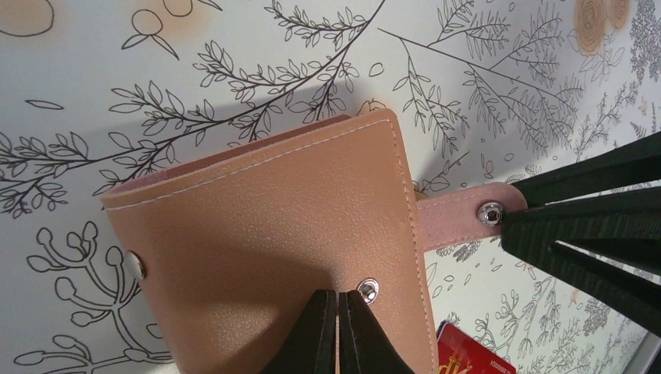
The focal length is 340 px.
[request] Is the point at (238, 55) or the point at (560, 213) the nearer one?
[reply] the point at (238, 55)
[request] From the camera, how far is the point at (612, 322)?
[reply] Roughly 278 mm from the viewpoint.
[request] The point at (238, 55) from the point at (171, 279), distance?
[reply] Roughly 58 mm.
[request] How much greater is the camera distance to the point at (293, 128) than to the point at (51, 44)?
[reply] My estimate is 32 mm.
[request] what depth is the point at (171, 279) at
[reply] About 72 mm from the camera.
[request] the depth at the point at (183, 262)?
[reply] 72 mm.
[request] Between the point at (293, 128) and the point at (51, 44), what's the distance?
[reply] Around 58 mm.
